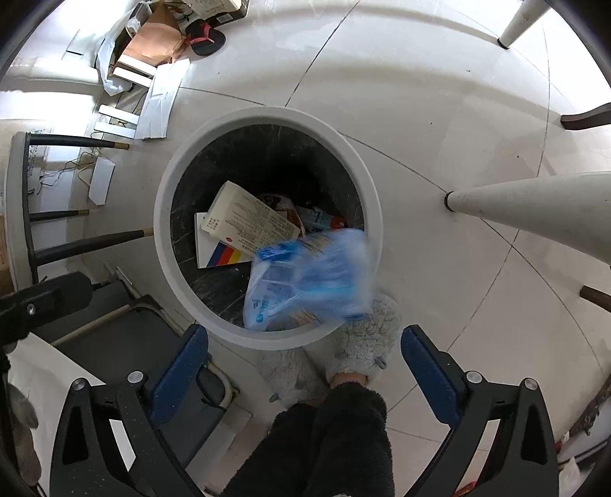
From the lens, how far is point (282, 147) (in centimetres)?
25.2

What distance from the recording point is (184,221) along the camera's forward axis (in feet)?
0.850

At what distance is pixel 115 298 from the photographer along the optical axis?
506 mm

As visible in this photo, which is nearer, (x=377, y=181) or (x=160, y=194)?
(x=160, y=194)

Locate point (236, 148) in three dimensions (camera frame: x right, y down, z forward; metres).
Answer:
(-0.075, -0.126, 0.243)

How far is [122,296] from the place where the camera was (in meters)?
0.526

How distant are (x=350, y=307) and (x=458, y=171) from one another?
36.7 cm

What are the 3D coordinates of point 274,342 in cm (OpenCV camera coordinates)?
(-2.7, 8.2, 21.8)

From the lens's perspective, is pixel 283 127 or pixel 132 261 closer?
pixel 283 127

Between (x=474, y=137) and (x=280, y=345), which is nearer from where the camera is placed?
(x=280, y=345)

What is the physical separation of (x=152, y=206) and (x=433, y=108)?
0.706m

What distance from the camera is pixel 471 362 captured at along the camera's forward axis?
1.355ft

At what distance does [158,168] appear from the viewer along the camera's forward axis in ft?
1.665

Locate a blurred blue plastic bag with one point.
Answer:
[309,279]

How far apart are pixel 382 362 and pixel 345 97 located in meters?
0.514

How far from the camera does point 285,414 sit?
0.398 metres

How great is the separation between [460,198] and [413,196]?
0.093 m

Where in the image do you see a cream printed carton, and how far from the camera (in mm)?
(252, 222), 286 mm

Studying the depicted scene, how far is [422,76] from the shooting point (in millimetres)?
322
